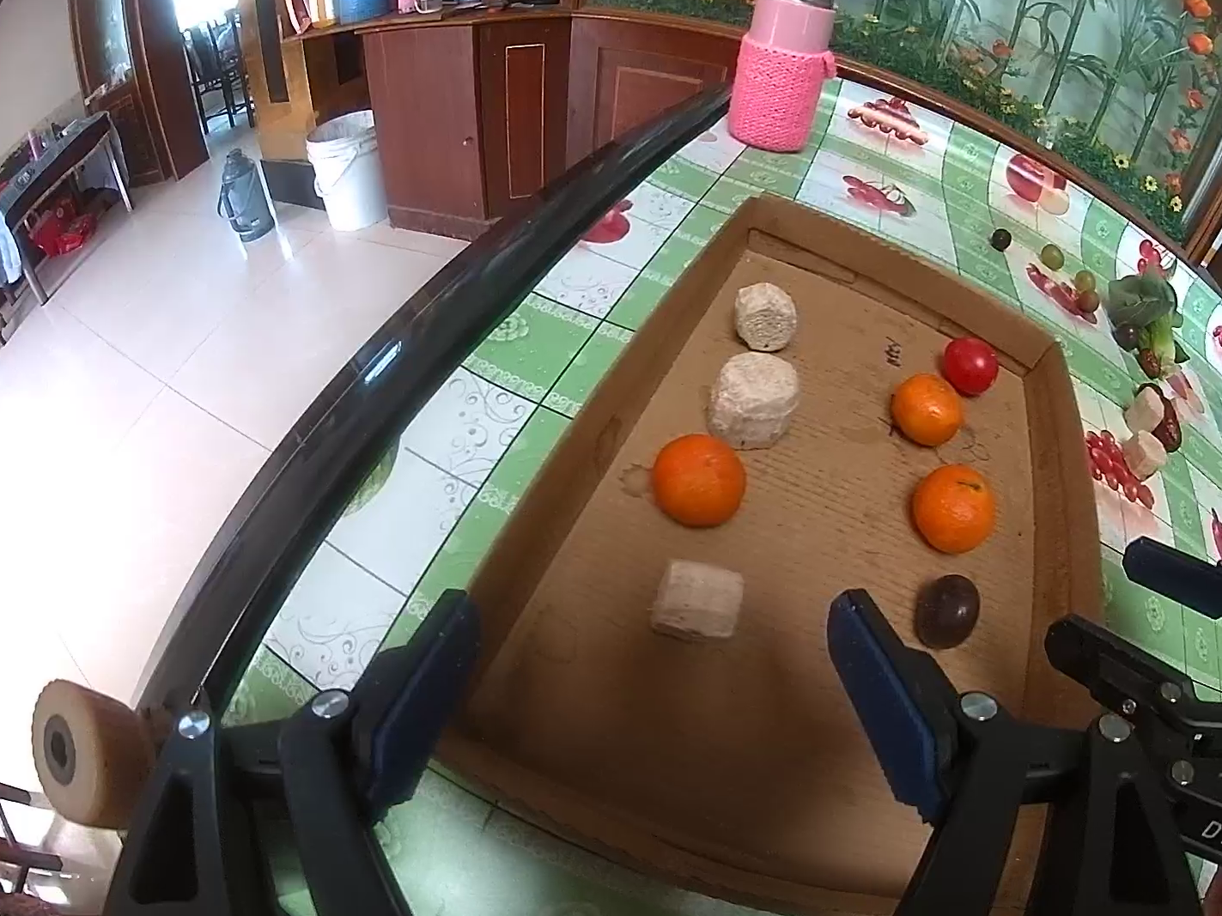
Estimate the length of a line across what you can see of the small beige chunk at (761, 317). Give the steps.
Real size ≈ 2.9 cm
Edges: (733, 317), (797, 317)
Size in pixels = 797 − 733 = 64 px
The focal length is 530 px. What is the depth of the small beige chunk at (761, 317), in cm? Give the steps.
Distance from the camera = focal length × real size / size in pixels = 530 × 2.9 / 64 = 24.0 cm
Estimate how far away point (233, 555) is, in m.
0.150
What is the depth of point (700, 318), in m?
0.250
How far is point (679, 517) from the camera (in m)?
0.175
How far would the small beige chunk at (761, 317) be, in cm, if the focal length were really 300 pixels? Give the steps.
Distance from the camera = focal length × real size / size in pixels = 300 × 2.9 / 64 = 13.6 cm
